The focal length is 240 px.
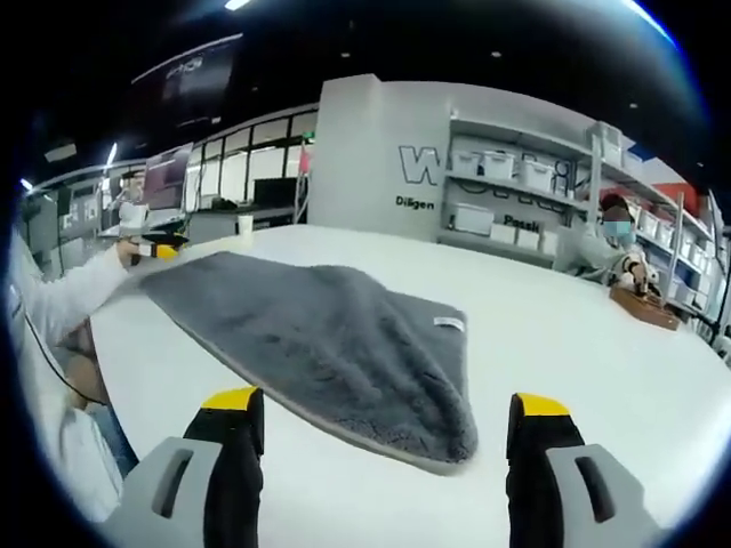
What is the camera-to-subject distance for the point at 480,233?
7.303ft

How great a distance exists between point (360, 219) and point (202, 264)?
255.1cm

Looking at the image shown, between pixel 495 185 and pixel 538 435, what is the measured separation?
2.838m

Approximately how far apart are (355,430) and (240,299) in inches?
12.35

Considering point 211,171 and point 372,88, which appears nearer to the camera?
point 372,88

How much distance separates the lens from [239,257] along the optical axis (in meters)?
0.600

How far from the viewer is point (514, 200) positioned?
2295 mm

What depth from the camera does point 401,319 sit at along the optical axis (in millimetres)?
357

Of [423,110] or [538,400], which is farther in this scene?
[423,110]

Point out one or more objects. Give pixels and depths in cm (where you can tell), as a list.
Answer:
- table (594,378)
- person (612,244)
- small label (448,322): 37.6 cm

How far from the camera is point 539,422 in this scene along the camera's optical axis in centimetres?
6.7

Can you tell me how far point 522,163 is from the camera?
66.70 inches

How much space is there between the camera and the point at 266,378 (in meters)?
0.218

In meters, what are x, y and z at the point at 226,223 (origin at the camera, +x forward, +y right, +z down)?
(2.131, -1.596, -0.654)

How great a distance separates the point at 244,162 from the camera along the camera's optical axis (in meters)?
3.860

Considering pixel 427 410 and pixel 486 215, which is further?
pixel 486 215

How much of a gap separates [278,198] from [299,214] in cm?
94.2

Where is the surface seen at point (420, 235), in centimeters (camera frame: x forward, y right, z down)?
(279.7, 50.8, -58.6)
